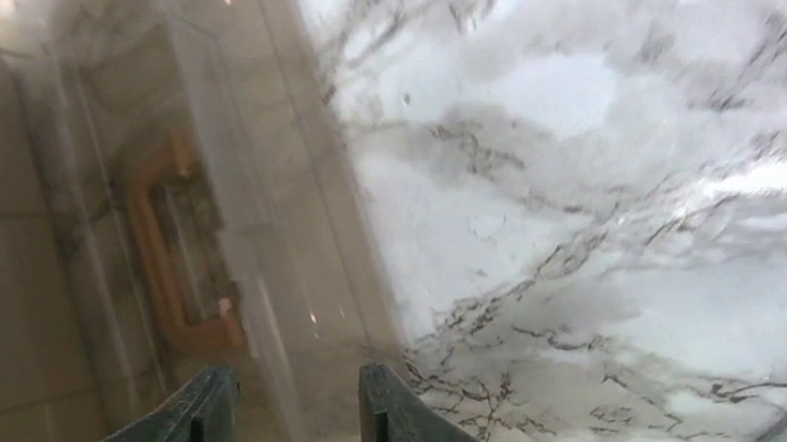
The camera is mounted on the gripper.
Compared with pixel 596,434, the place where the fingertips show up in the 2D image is higher.
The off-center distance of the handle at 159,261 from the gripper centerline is 4 inches left.
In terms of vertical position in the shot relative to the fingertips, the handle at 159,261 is further up.
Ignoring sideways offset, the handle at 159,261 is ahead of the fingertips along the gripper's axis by 6 inches.
